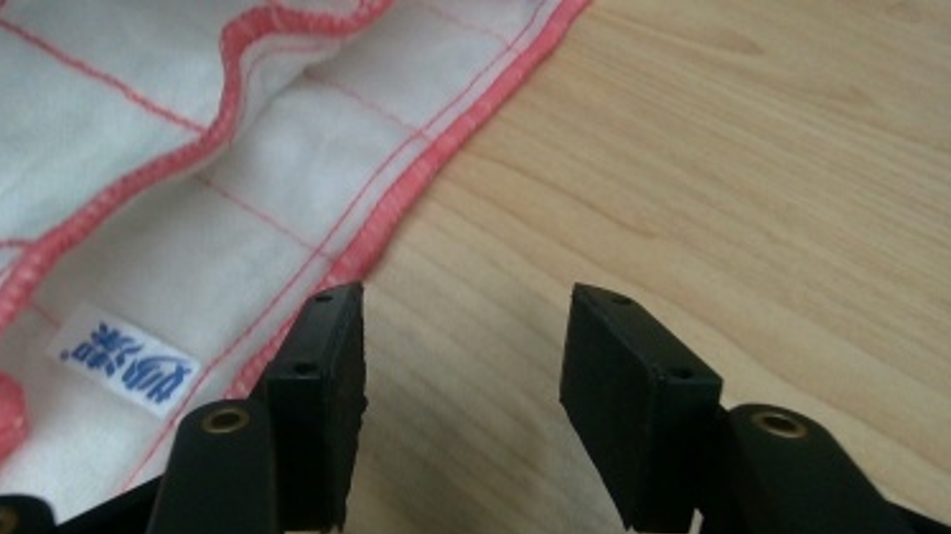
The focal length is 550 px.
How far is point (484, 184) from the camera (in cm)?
14.4
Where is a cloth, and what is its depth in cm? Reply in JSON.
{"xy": [156, 161], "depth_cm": 13.7}
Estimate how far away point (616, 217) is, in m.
0.143
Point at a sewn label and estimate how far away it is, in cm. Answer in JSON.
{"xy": [102, 347], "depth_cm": 11.6}
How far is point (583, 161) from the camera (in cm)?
15.1
